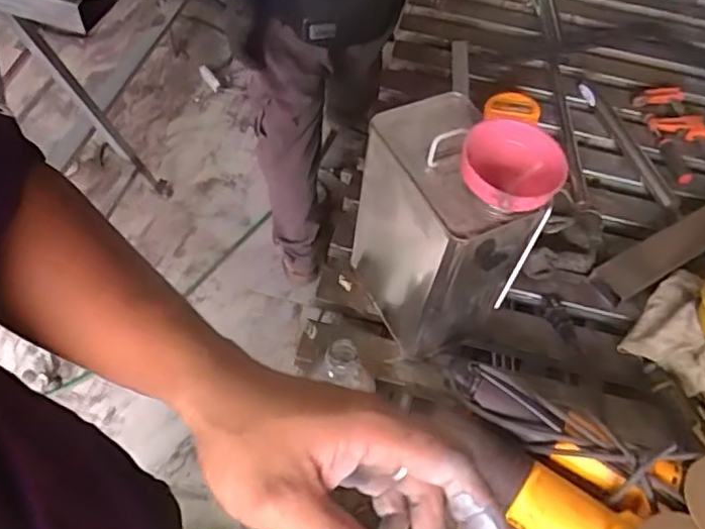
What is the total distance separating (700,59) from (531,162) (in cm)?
71.7

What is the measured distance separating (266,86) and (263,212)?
1.704ft

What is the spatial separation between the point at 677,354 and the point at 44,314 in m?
0.614

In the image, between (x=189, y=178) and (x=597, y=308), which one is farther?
(x=189, y=178)

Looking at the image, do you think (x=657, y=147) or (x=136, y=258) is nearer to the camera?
(x=136, y=258)

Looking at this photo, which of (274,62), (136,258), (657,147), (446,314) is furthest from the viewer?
(274,62)

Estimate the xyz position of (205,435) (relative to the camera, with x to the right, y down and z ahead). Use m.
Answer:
(-0.073, 0.084, 0.310)

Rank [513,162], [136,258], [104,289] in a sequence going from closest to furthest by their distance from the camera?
[104,289] < [136,258] < [513,162]

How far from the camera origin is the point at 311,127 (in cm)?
139.3

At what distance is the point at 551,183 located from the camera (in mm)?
485

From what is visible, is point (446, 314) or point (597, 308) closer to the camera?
point (446, 314)

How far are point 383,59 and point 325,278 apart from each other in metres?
0.959

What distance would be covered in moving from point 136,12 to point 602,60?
1781 mm

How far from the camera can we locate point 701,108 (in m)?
0.930

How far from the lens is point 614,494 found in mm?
557

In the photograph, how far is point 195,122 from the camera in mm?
1985

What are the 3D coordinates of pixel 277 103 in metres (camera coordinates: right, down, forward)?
(-0.170, -0.365, 1.377)

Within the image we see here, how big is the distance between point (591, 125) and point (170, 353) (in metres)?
0.770

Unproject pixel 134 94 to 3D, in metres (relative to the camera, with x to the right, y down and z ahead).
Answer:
(-0.736, -0.576, 2.060)

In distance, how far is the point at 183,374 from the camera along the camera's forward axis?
1.074 ft

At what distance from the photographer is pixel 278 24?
1200 mm

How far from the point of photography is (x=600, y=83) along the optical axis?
957mm

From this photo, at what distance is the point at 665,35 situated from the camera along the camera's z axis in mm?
1030
